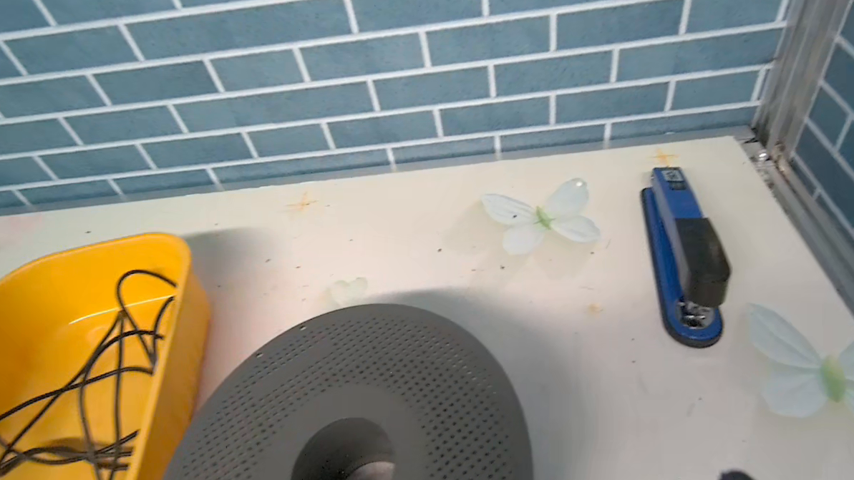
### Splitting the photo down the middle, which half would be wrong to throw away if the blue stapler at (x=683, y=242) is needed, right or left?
right

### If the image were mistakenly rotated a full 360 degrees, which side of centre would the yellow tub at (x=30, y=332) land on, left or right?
left

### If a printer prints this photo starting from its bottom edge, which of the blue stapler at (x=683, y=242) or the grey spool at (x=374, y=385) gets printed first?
the grey spool

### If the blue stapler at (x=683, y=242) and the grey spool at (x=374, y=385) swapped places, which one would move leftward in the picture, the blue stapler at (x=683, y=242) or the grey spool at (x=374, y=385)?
the blue stapler

